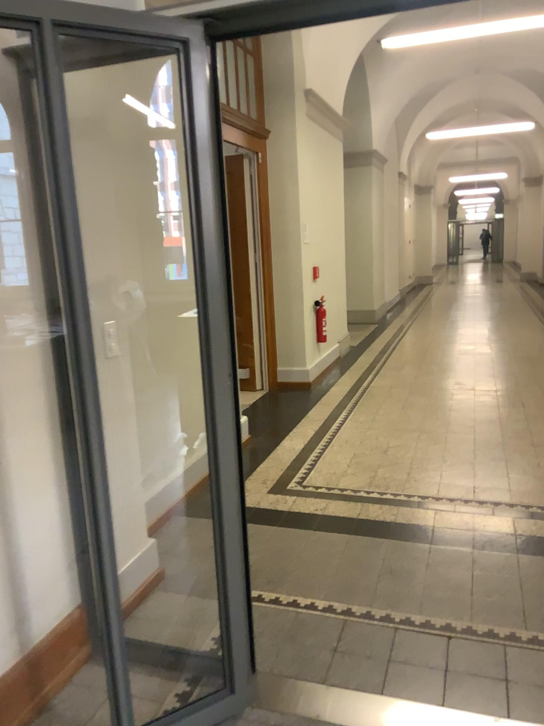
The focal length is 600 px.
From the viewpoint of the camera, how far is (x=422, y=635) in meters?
2.30

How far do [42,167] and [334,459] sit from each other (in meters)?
3.14

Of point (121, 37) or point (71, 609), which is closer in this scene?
point (121, 37)

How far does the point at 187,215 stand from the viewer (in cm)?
167

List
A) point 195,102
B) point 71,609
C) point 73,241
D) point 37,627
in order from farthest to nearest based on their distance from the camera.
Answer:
point 71,609
point 37,627
point 195,102
point 73,241

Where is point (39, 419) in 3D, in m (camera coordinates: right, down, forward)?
(-0.69, 0.19, 1.79)

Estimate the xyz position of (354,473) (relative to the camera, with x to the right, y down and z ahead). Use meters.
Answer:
(0.55, 0.78, 3.93)

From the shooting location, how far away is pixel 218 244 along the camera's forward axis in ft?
5.61

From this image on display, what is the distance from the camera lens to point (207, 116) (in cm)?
167

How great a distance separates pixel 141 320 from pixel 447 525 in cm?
220

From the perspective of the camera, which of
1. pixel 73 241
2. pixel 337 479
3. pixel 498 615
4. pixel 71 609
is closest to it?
pixel 73 241

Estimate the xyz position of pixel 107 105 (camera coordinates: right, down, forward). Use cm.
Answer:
(-61, -93, 222)

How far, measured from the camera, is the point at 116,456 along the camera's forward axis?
1.66m

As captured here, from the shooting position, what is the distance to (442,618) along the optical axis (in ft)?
7.83

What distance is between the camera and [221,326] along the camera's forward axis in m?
1.81

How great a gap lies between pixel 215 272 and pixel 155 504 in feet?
2.34

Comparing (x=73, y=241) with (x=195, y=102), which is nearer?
(x=73, y=241)

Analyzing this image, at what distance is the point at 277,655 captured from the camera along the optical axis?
2213 mm

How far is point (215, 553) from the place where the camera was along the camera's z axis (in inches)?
74.6

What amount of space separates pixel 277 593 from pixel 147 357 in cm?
143

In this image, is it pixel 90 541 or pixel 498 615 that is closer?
pixel 90 541

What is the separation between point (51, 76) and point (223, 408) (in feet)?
3.26

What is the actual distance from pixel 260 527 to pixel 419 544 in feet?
2.75
